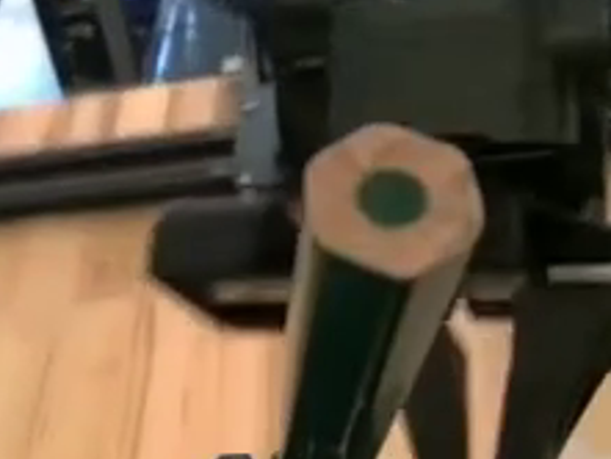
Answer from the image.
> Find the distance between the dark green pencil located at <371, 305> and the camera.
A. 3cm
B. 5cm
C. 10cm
B
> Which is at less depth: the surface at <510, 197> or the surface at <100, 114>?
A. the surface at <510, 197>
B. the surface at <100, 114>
A
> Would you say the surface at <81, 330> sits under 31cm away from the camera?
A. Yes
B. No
B
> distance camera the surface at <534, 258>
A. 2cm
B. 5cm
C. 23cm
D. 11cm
C
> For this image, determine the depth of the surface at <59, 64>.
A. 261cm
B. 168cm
A
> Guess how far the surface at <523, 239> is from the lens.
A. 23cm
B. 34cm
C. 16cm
A
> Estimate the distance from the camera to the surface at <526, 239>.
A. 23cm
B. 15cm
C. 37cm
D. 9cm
A
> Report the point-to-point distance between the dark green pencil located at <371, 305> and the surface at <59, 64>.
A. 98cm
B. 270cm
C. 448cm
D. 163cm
B
